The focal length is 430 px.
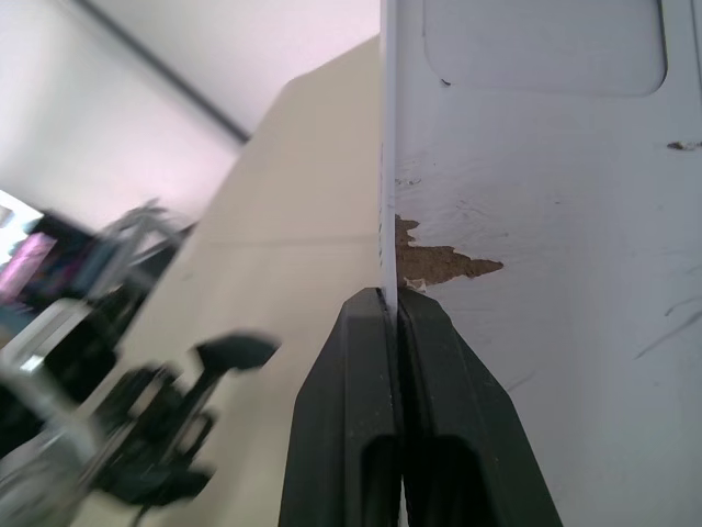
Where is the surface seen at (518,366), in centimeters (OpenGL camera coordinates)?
(4.3, -2.6, -10.8)

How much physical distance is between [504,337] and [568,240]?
0.110 feet

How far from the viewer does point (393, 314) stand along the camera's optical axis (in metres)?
0.08

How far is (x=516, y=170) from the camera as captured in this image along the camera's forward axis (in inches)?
4.77

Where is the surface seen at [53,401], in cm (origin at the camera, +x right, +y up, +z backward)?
(-15.7, -7.4, -22.9)

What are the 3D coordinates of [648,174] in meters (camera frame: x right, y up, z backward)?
(0.091, 0.027, -0.129)

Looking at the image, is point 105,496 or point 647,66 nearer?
point 647,66

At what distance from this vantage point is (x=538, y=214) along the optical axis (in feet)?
0.39

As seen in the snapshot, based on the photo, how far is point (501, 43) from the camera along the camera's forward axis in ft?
0.42

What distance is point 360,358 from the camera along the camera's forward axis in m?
0.07

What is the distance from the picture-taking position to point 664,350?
0.12m

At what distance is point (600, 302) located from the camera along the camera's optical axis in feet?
0.38

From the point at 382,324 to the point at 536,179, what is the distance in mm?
74

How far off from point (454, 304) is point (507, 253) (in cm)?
2.1

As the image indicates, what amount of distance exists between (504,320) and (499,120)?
0.06m

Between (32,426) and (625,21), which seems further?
(32,426)

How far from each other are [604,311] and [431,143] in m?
0.06

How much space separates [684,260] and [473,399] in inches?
3.84

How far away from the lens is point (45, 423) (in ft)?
0.75

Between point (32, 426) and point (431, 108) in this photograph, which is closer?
point (431, 108)

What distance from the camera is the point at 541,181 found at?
4.79 inches
